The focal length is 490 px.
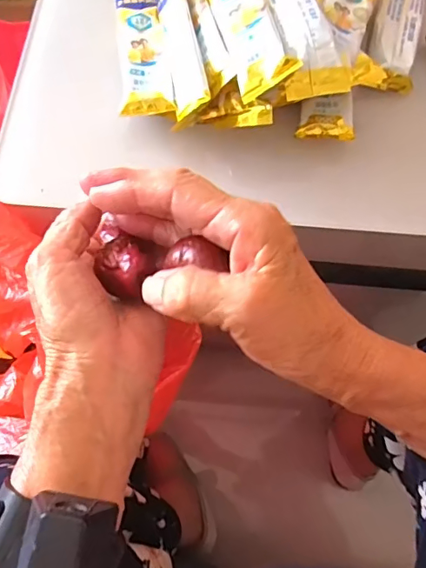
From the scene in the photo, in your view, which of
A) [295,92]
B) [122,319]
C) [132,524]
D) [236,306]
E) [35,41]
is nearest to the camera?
[236,306]

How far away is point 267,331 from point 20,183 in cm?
25.8

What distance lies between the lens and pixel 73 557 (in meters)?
0.167

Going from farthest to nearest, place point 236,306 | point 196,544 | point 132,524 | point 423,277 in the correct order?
point 196,544 > point 423,277 > point 132,524 > point 236,306

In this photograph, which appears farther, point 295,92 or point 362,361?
point 295,92

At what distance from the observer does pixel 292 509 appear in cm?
121.1

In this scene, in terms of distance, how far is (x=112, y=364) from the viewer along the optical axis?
229 millimetres

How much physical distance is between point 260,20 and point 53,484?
322mm

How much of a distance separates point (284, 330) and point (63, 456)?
0.375 ft

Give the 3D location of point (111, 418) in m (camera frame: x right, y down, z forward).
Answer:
(-0.048, 0.063, 0.227)

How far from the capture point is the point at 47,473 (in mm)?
215

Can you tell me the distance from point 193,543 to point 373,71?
549mm

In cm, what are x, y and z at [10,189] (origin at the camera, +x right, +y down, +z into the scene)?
(-15.5, -7.2, 36.8)

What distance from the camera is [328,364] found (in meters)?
0.219

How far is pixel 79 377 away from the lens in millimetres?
223

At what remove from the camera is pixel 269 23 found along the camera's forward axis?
34.2 centimetres

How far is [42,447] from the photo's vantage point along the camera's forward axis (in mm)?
218

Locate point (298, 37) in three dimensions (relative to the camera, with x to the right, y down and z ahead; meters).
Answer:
(0.059, -0.169, 0.340)

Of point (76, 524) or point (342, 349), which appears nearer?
point (76, 524)

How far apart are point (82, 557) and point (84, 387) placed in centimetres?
7.3

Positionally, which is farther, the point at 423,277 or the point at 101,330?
the point at 423,277

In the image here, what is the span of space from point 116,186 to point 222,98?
17.4 centimetres

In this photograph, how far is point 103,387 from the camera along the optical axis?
226mm
